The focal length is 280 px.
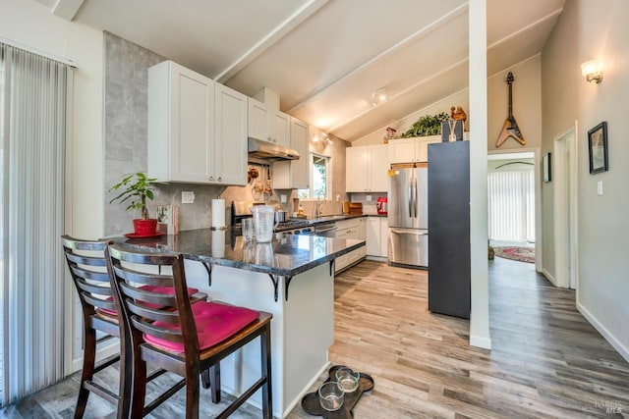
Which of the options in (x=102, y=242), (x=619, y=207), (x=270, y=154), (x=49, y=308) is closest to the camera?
(x=102, y=242)

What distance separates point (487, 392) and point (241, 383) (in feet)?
4.91

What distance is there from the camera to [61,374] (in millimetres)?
1836

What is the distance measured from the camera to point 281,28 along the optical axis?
2496mm

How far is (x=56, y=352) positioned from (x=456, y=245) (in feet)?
10.7

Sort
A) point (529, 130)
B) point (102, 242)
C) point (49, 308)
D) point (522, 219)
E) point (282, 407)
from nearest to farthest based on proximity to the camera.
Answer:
point (102, 242), point (282, 407), point (49, 308), point (529, 130), point (522, 219)

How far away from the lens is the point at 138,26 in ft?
6.90

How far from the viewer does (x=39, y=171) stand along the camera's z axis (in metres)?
1.72

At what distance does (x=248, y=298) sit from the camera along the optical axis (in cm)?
161

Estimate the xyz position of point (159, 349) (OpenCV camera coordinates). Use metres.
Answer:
(-0.63, 0.57, 1.13)

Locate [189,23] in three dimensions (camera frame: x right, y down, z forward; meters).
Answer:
(-0.99, -1.48, 2.20)

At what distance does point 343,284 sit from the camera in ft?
12.6

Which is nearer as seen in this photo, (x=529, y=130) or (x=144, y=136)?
(x=144, y=136)

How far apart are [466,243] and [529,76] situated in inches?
146

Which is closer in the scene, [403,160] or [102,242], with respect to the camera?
[102,242]

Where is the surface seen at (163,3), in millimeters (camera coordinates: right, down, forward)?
(-1088, -1488, 2002)

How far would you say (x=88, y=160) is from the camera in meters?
2.00

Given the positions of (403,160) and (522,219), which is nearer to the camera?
(403,160)

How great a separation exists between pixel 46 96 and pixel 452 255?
11.2 ft

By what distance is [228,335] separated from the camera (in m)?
1.17

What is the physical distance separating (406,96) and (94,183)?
14.6ft

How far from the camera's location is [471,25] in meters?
2.20

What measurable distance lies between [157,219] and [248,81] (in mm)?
1818
